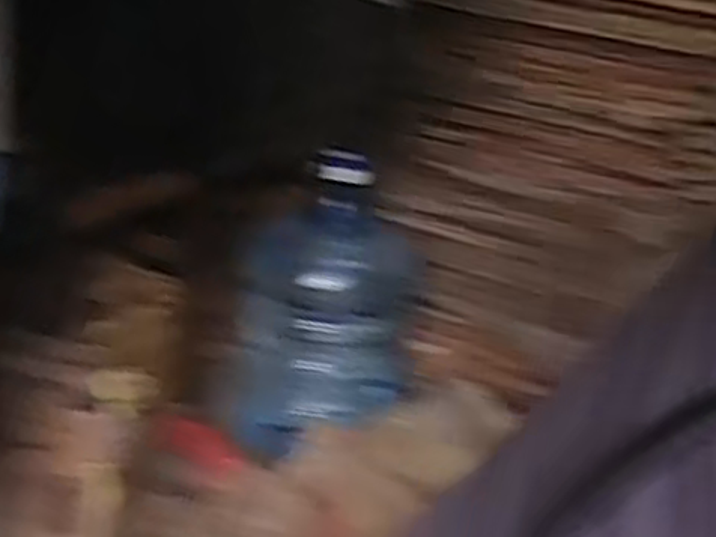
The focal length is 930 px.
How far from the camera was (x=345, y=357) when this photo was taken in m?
1.39

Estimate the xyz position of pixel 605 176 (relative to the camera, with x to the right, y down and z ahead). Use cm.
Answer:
(36.1, -13.3, 138.6)

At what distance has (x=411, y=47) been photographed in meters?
1.48

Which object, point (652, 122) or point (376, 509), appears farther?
point (652, 122)

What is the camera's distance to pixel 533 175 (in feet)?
4.78

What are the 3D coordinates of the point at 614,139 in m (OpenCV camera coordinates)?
(0.371, -0.186, 1.378)

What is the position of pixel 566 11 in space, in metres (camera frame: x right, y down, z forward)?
(0.296, -0.366, 1.364)

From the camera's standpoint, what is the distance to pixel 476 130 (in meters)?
1.51

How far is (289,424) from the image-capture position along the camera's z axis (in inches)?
55.02

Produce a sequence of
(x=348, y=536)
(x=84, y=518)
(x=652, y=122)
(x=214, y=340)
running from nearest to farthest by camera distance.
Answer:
(x=84, y=518) → (x=348, y=536) → (x=652, y=122) → (x=214, y=340)

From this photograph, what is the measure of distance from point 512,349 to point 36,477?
34.92 inches

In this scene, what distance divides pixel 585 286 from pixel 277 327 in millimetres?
474

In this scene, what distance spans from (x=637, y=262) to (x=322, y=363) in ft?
1.59

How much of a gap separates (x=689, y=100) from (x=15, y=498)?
1.02m

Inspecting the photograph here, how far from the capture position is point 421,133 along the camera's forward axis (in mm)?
1588

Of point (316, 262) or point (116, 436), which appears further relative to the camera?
point (316, 262)

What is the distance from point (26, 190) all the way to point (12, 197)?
0.92 inches

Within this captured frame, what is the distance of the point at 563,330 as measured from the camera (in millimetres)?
1468

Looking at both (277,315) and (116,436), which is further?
(277,315)

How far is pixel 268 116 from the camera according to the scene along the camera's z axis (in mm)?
1598

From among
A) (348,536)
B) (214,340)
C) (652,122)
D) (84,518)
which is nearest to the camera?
(84,518)

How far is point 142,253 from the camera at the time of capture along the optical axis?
1411 millimetres

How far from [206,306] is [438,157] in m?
0.45
